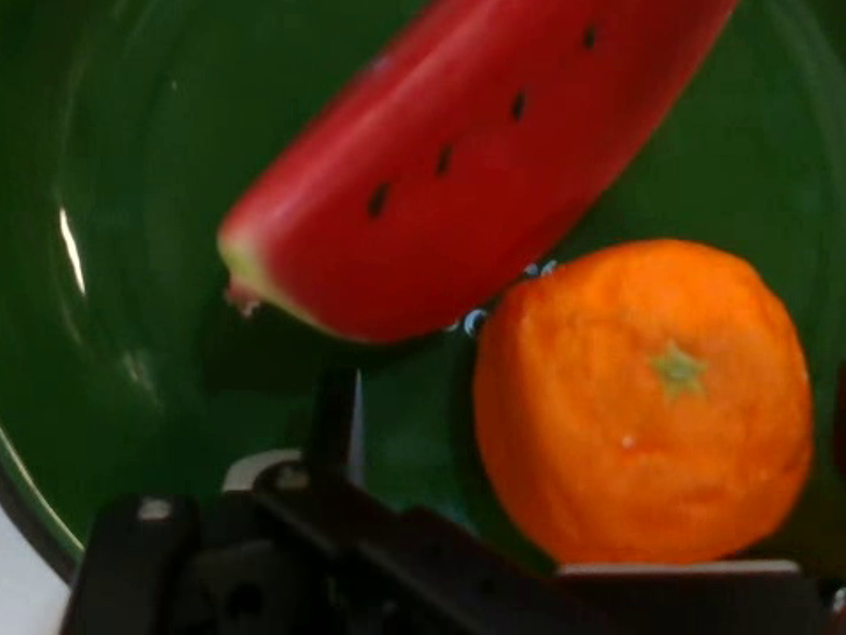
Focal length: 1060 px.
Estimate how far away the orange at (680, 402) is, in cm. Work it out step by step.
Actual size ≈ 6.1 cm
Endpoints: (474, 402), (809, 402)
Apparent size = 809 - 474 = 335 px
Depth = focal length · actual size / apparent size = 1060 · 6.1 / 335 = 19.3 cm
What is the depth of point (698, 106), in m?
0.248
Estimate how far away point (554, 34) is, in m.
0.178
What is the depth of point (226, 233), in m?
0.154
